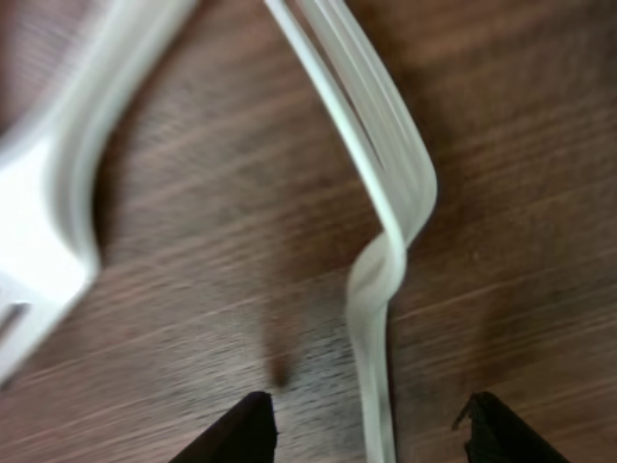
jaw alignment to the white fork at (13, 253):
7 cm to the left / 3 cm up
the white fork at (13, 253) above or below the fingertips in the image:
above
